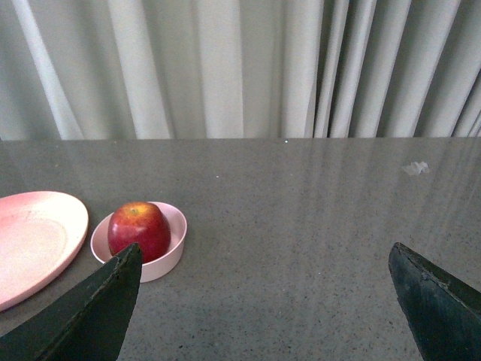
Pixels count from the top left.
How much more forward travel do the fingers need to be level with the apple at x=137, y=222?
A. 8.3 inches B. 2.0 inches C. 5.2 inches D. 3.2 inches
A
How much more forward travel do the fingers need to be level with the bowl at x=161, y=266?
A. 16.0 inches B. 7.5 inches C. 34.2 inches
B
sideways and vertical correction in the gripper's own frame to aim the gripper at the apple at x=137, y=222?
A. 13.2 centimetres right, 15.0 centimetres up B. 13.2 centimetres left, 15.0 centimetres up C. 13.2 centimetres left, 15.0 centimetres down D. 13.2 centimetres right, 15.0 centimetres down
C
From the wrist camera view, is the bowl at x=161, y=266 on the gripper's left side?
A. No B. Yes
B
